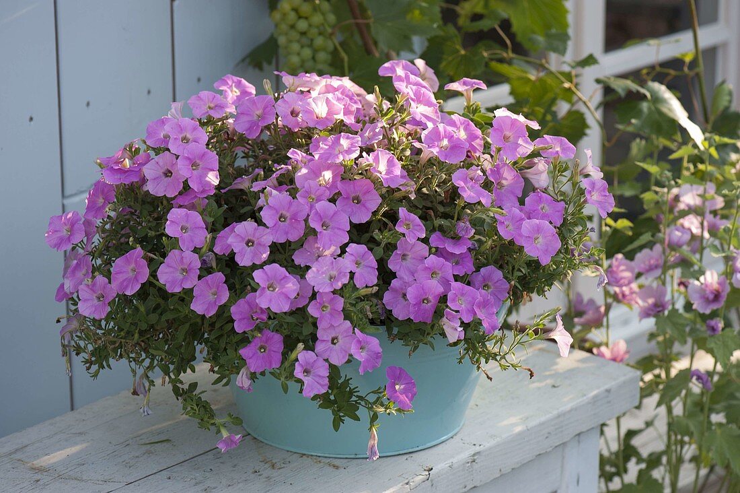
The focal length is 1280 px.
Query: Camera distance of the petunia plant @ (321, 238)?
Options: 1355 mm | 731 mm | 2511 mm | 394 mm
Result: 1355 mm
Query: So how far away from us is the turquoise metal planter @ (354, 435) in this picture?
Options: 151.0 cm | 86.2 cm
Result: 151.0 cm
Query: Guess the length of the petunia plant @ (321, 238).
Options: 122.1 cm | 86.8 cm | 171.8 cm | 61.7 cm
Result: 61.7 cm
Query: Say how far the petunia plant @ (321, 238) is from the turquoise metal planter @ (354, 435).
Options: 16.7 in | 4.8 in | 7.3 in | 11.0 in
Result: 11.0 in
